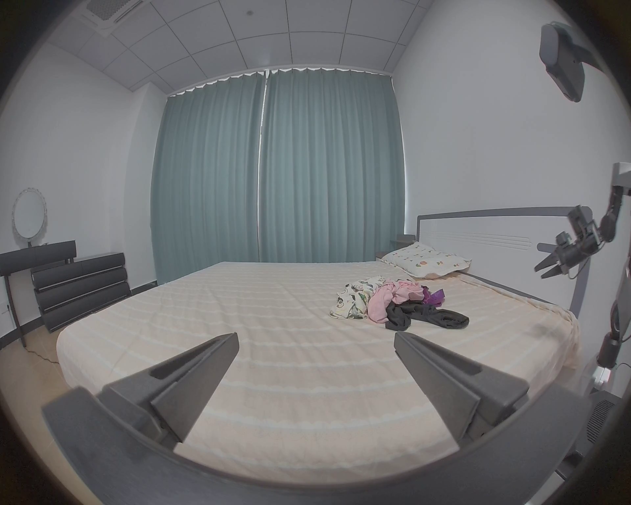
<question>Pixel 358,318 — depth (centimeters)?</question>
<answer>56.4 centimeters</answer>
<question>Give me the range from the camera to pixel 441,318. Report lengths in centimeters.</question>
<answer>47.2 centimeters</answer>
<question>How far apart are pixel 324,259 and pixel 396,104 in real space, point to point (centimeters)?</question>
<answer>219.9 centimeters</answer>
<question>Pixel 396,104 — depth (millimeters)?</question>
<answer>1616 millimeters</answer>
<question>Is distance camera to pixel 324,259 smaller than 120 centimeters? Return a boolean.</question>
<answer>false</answer>
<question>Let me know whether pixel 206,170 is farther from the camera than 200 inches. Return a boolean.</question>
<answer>false</answer>
